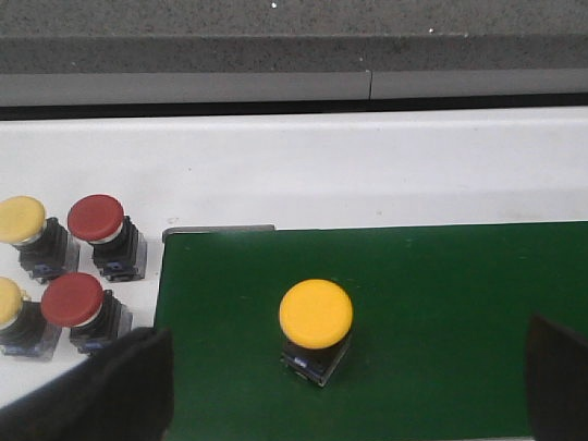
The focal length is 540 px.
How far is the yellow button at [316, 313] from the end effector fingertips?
0.174m.
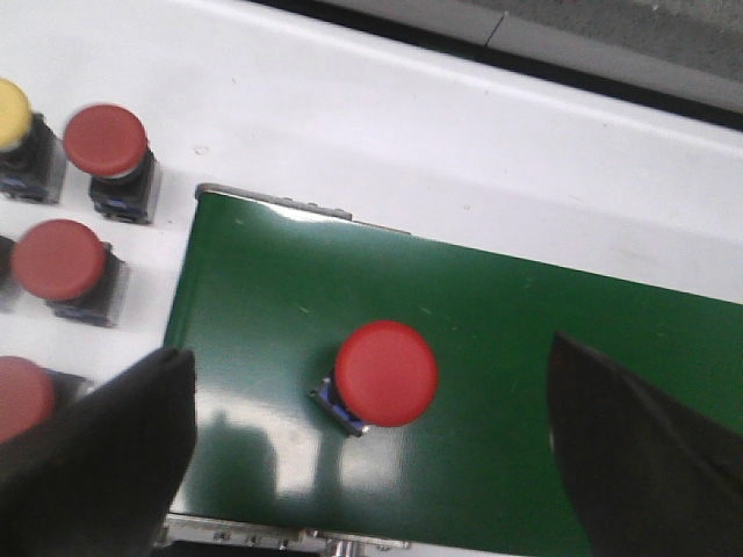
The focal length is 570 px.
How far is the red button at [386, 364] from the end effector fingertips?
0.094m.
